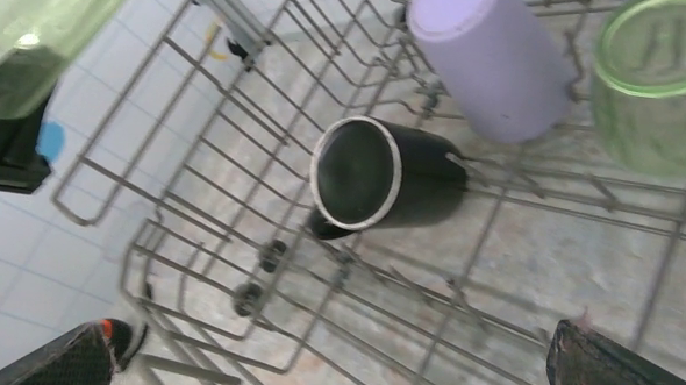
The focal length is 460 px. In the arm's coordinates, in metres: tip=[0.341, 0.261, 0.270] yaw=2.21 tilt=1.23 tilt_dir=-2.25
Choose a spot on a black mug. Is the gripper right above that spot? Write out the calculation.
Black mug: pixel (378, 175)
Going straight down, the gripper lands: below the picture
Offset right in the picture ≈ -0.053 m
Offset up in the picture ≈ 0.165 m
Picture right, in the arm's axes = (cos(yaw), sin(yaw)) = (cos(2.21), sin(2.21)) = (-0.597, 0.803)
Picture up, in the arm's axes = (-sin(yaw), cos(yaw)) = (-0.803, -0.597)
Move = offset right · picture right + offset up · picture up = -0.053 · (-0.597, 0.803) + 0.165 · (-0.803, -0.597) = (-0.101, -0.141) m
Target = tip + move = (0.341, 0.261) + (-0.101, -0.141) = (0.240, 0.120) m
Length of the move = √((-0.101)² + (-0.141)²) = 0.173 m
Lined up (within 0.02 m)? 0.173 ≥ 0.02, so no
